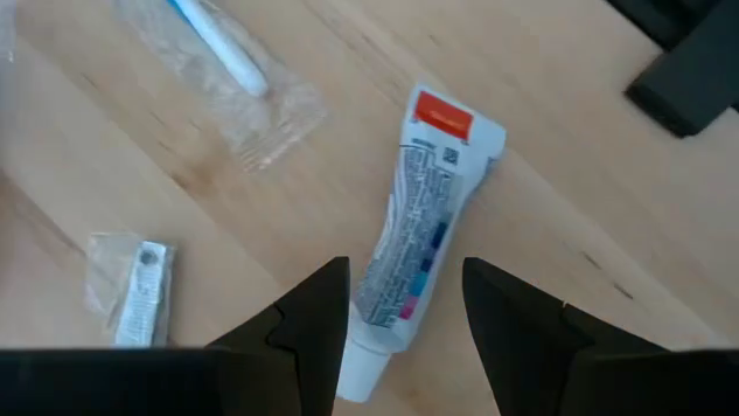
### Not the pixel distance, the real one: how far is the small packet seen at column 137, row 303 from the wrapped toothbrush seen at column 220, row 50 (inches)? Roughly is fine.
About 4 in apart.

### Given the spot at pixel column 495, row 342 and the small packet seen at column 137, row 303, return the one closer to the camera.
The spot at pixel column 495, row 342 is closer.

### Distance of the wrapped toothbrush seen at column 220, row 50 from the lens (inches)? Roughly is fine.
Roughly 5 in.

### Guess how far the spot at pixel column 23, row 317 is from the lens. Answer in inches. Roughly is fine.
About 6 in.

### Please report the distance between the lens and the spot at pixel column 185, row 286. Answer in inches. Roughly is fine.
6 in from the camera.

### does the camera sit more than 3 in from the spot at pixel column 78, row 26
yes

